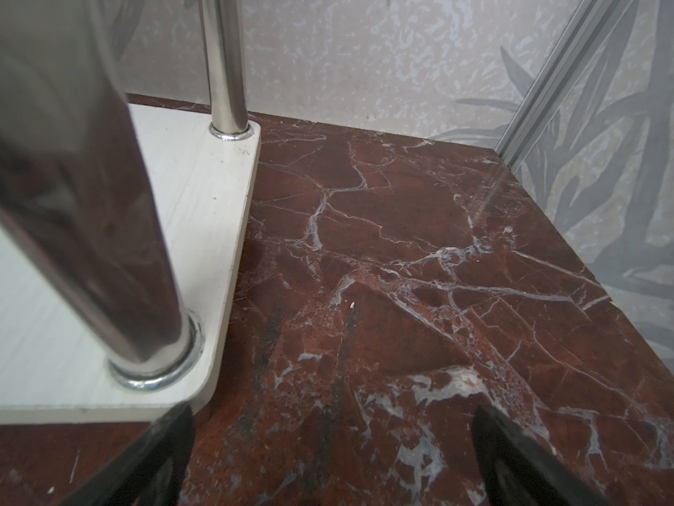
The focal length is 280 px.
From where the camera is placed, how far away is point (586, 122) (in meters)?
0.365

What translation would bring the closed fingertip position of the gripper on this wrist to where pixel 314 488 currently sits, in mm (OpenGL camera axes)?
(-7, -55, -42)

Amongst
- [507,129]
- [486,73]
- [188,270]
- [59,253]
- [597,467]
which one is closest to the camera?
[59,253]

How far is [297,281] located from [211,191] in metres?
0.085

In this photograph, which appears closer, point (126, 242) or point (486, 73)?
point (126, 242)

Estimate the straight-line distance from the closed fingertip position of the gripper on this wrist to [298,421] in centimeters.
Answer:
7.1

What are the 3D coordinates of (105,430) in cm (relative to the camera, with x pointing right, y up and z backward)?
(-11.3, -8.1, -13.5)

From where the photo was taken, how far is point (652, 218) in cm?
29.3

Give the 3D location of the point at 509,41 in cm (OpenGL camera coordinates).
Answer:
(22.3, 25.6, -37.7)

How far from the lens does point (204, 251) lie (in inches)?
5.20

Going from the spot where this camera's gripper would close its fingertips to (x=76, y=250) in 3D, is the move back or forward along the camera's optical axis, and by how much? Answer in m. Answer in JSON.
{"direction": "back", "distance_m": 0.037}

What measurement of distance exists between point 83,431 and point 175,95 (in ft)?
1.307

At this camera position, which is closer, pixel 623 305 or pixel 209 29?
pixel 209 29

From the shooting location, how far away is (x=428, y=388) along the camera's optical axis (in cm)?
18.0

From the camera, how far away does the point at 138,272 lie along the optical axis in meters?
0.071

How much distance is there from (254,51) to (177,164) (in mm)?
274

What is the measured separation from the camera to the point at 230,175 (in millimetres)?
174

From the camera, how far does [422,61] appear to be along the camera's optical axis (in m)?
0.387

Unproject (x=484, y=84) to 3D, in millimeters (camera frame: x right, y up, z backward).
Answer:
(208, 223, -411)

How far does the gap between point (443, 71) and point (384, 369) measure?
1.276ft

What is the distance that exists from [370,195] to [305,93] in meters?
0.201

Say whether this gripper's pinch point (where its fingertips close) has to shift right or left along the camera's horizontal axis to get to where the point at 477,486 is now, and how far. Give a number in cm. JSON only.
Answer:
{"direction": "right", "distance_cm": 7.7}

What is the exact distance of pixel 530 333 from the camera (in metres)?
0.223

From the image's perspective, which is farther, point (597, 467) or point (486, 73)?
point (486, 73)

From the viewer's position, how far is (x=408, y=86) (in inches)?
16.04

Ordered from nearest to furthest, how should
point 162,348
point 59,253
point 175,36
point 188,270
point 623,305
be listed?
point 59,253 < point 162,348 < point 188,270 < point 623,305 < point 175,36

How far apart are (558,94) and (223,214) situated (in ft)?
1.537
